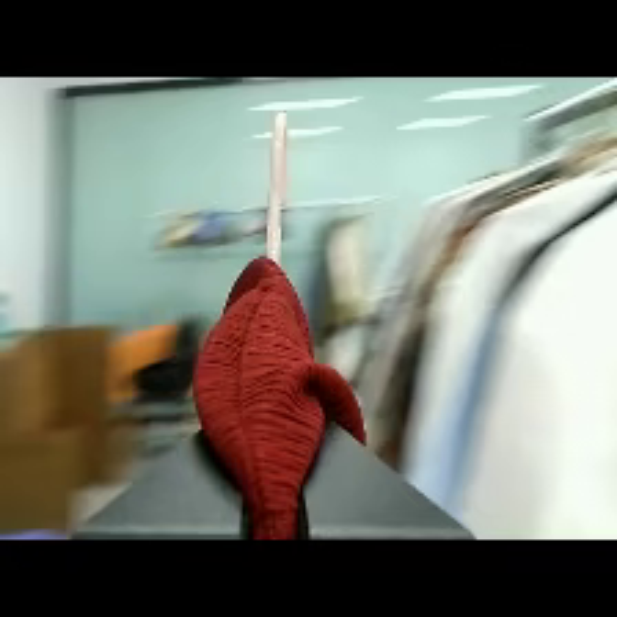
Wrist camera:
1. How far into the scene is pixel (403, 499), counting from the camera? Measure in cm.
16 cm
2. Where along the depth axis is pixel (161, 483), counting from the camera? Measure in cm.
17 cm
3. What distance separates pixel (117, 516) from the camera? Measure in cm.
15 cm
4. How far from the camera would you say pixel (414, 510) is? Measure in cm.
15 cm
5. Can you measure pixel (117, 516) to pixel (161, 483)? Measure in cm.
2 cm
